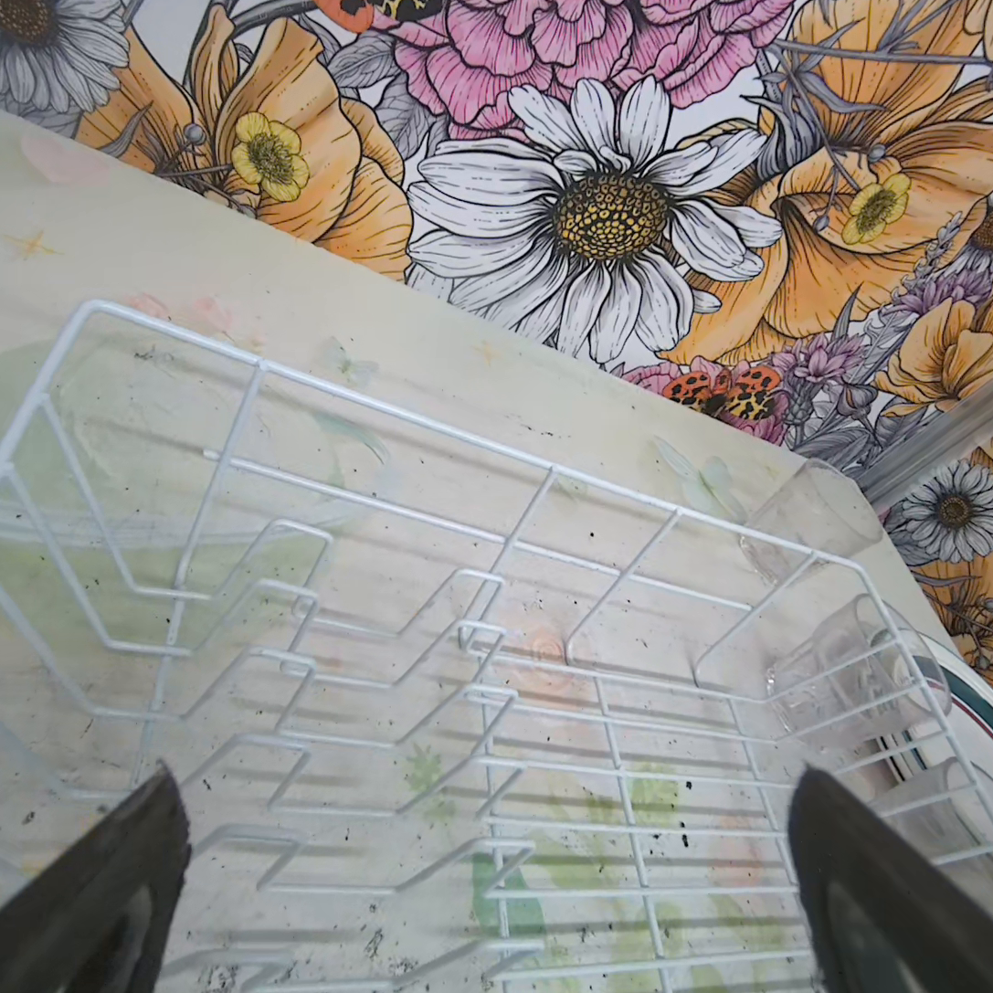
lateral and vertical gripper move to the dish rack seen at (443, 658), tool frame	left: 0.023 m, down: 0.154 m
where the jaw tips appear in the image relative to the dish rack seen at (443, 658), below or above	below
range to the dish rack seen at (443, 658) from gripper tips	0.251 m
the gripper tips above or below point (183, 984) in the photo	above
